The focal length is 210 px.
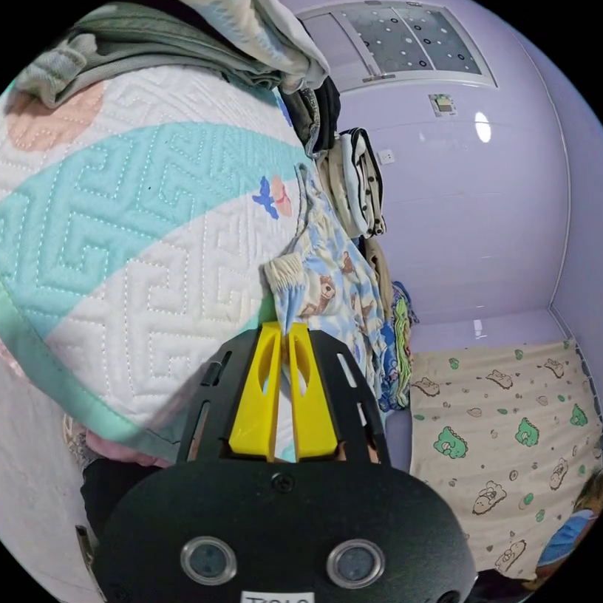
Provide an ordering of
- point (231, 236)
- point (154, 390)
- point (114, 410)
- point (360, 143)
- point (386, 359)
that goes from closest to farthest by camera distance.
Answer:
1. point (114, 410)
2. point (154, 390)
3. point (231, 236)
4. point (360, 143)
5. point (386, 359)

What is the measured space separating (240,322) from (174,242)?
0.354 feet

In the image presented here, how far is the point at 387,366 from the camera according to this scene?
190.0 cm

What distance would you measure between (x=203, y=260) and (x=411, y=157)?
2.721 metres

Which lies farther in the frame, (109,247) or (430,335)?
(430,335)

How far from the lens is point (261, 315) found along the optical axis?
25.5cm

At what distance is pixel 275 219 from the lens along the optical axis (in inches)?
12.58

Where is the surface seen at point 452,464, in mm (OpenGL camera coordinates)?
(1555, -1549, -1329)

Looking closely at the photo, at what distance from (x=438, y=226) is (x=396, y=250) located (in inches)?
26.04

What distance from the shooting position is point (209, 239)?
7.33 inches

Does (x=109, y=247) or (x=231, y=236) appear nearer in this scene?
(x=109, y=247)

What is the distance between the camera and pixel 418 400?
2.138m

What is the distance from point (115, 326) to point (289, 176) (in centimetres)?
44.5

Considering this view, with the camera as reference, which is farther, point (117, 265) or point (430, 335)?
point (430, 335)

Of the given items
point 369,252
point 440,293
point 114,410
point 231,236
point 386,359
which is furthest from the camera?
point 440,293

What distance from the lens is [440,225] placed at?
2232mm

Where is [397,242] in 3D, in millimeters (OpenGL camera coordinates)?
(1275, 809, -2584)

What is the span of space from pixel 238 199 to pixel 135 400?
9.15 inches

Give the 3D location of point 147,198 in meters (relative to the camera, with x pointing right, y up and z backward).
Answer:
(-0.118, 0.085, -0.126)

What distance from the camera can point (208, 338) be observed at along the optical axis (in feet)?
0.594

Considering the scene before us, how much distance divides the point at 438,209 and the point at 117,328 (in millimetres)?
2951

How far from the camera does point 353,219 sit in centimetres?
94.2

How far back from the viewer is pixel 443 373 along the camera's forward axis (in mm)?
2252
